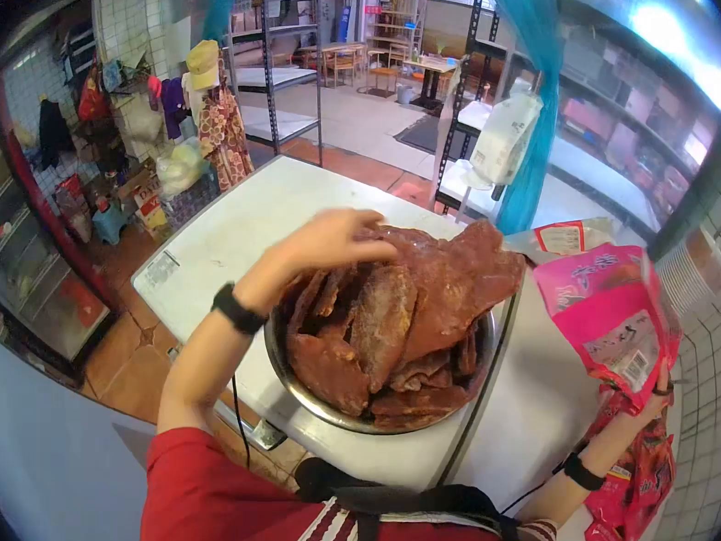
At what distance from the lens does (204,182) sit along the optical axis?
1611 millimetres

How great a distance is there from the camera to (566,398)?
0.458 meters

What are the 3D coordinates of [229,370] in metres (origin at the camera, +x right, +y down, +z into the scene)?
(-0.132, 0.099, 0.250)

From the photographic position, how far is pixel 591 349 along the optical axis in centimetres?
20.9

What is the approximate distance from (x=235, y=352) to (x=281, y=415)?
25.2cm

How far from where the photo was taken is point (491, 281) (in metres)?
0.313

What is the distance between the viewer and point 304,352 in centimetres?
34.4

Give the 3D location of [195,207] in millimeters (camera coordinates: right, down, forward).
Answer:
(-1102, -426, 1638)

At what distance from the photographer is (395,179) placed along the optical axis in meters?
2.278

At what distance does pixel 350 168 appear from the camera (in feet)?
7.678

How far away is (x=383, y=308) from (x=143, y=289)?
0.669 metres

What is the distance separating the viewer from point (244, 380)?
0.476 m

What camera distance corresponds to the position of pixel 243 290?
265 millimetres

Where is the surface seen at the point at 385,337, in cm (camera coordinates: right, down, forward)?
(2.9, 7.7, 31.9)
